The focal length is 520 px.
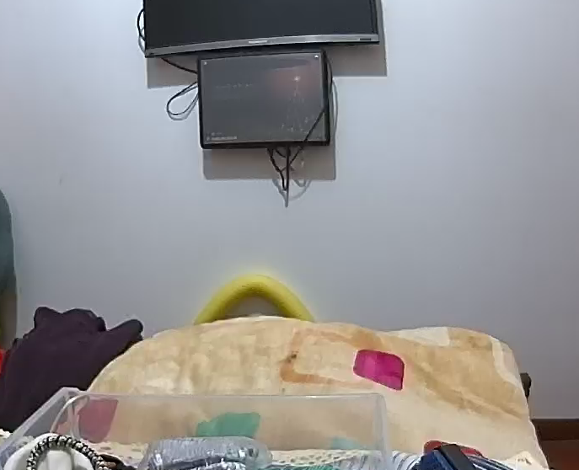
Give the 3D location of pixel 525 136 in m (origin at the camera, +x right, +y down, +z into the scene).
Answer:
(0.755, -0.329, 1.522)

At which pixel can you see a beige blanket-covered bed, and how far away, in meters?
[347,372], 0.797 meters

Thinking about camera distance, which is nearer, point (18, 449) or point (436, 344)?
point (18, 449)

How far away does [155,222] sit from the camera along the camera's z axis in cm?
168.9

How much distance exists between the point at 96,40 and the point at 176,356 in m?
1.27

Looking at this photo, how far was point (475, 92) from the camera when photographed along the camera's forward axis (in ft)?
5.00

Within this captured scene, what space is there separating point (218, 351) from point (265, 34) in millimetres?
1039

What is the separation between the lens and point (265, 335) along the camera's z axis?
89.7 centimetres

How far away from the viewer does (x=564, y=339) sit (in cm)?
158.4

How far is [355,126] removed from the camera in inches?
62.29

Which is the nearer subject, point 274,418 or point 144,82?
point 274,418

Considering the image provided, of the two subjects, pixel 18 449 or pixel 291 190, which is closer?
pixel 18 449

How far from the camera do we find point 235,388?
758 millimetres

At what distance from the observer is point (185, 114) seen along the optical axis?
5.357ft

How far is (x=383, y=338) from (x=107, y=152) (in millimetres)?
1188

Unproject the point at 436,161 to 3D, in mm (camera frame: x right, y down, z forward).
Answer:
(459, -234, 1567)

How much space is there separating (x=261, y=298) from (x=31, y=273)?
86.8cm

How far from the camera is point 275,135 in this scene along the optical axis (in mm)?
1537
